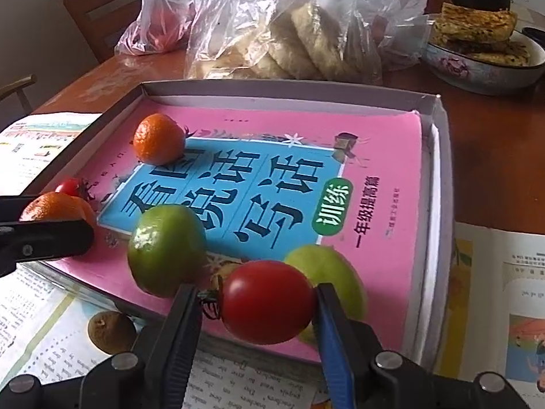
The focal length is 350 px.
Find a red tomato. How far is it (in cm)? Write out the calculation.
Pixel: (267, 302)
Opposite edges: (219, 302), (315, 302)
Span in pixels = 315 − 219 = 96 px
Physical span ≈ 3.1 cm
Distance = focal length × physical span ÷ span in pixels = 350 × 3.1 ÷ 96 = 11.3 cm
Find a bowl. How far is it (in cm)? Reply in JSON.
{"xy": [475, 75], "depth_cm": 29.7}
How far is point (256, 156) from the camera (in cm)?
27.5
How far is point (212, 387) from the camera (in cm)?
16.2
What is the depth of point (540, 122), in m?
0.278
